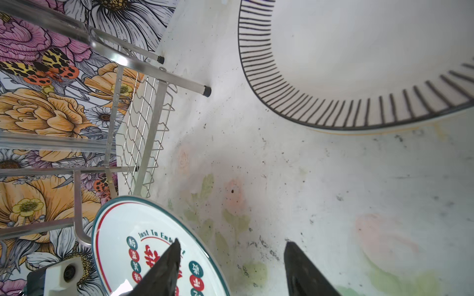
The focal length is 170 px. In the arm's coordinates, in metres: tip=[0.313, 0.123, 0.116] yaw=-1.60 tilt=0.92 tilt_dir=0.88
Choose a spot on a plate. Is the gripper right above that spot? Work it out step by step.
Plate: at (135, 229)
Going straight down, the gripper lands at: (305, 212)
Offset right in the picture ~ -0.156 m
Offset up in the picture ~ -0.027 m
Picture right, in the arm's axes = (cos(yaw), sin(yaw)) = (cos(-1.60), sin(-1.60)) = (-0.029, -1.000)
Picture up, in the arm's axes = (-sin(yaw), cos(yaw)) = (1.000, -0.029)
Move = offset right * picture right + offset up * picture up = -0.156 * (-0.029, -1.000) + (-0.027) * (1.000, -0.029) = (-0.022, 0.157) m
Goal = tip + move = (0.313, 0.123) + (-0.022, 0.157) = (0.291, 0.280) m
Length of the move = sqrt((-0.022)**2 + 0.157**2) = 0.159 m
Lined up (within 0.02 m)? 0.159 >= 0.02, so no
